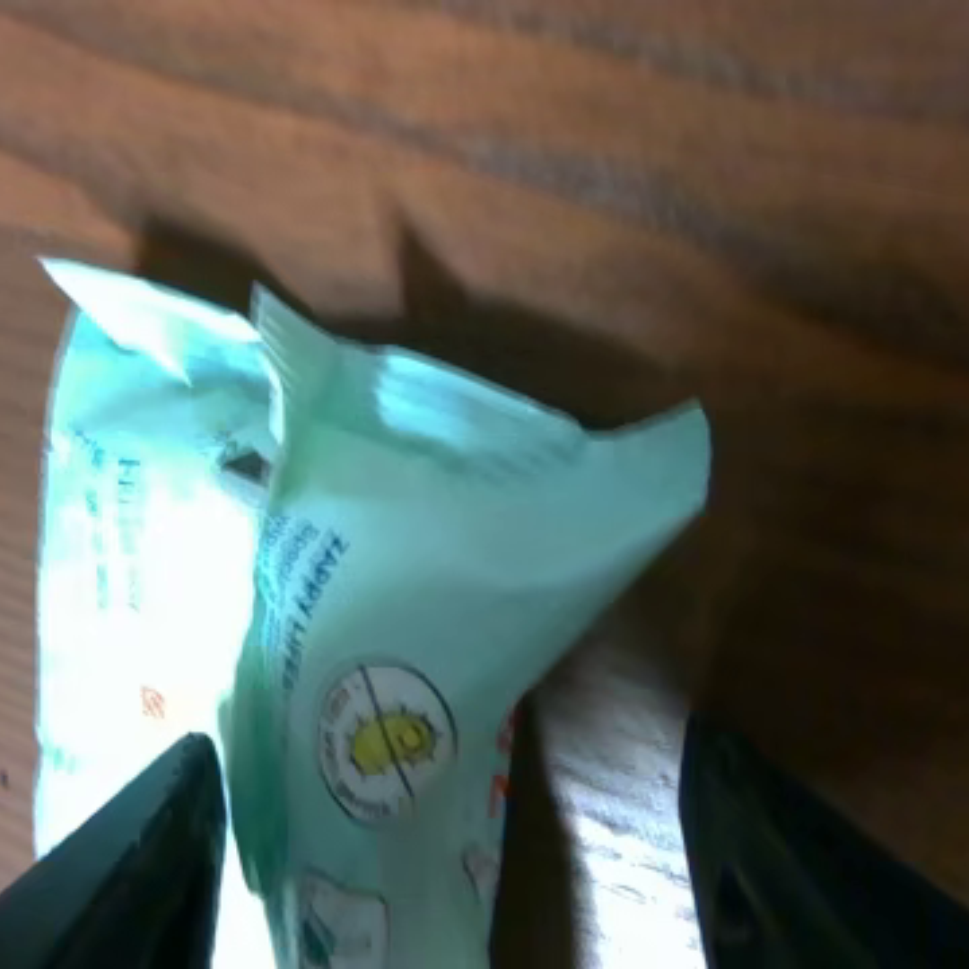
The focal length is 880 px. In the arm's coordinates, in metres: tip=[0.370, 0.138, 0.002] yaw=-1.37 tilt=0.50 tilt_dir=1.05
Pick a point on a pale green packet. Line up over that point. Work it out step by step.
Pale green packet: pixel (469, 520)
Going straight down, the gripper lands at: (431, 801)
Error right in the image ≈ 0.006 m
Error up in the image ≈ 0.031 m
Image right, in the arm's axes = (cos(yaw), sin(yaw)) = (cos(-1.37), sin(-1.37)) = (0.199, -0.980)
Image up, in the arm's axes = (-sin(yaw), cos(yaw)) = (0.980, 0.199)
Move = error right × image right + error up × image up = 0.006 × (0.199, -0.980) + 0.031 × (0.980, 0.199) = (0.032, 0.000) m
Target = tip + move = (0.370, 0.138) + (0.032, 0.000) = (0.402, 0.138) m
Distance to move = √(0.032² + 0.000²) = 0.032 m
Lined up before moving (within 0.02 m)? 0.032 ≥ 0.02, so no
